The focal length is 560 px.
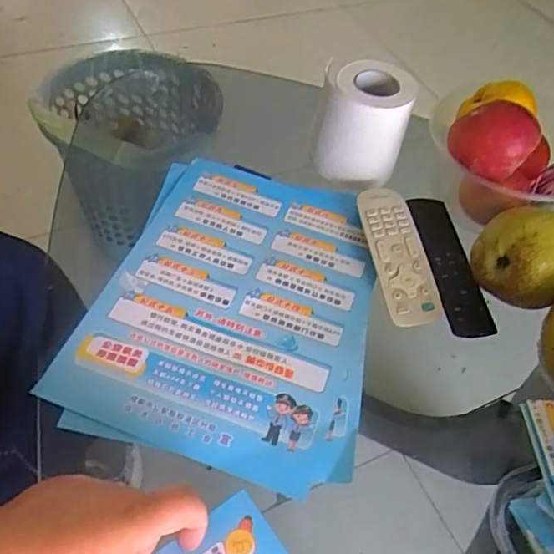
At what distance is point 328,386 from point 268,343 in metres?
0.06

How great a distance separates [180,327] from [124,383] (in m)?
0.06

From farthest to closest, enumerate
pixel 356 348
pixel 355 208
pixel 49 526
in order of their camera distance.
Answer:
1. pixel 355 208
2. pixel 356 348
3. pixel 49 526

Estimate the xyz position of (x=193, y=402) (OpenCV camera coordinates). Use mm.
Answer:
(-62, 93, 415)

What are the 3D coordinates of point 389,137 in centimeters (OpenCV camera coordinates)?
(10.7, -13.2, 53.3)

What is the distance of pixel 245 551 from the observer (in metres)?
0.36

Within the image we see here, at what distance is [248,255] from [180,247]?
62 mm

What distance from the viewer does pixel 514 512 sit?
1.190ft

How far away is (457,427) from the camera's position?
0.75m

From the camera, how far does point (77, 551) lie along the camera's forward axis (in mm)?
281

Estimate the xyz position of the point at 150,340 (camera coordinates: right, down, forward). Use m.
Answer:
(-0.099, 0.050, 0.441)

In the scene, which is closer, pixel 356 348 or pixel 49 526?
pixel 49 526

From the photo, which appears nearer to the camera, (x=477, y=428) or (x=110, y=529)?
(x=110, y=529)

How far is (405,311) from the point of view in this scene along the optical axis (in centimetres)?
47.2

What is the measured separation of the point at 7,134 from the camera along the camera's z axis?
1119mm

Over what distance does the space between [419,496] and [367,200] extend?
44.8cm

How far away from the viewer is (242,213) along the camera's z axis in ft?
1.77

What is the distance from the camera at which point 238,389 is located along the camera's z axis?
0.42 metres

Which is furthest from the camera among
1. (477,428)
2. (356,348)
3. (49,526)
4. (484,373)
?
(484,373)

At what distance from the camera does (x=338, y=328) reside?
1.533 ft

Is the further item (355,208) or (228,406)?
(355,208)

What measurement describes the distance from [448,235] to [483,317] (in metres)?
0.10

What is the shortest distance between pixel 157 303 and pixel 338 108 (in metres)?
0.24
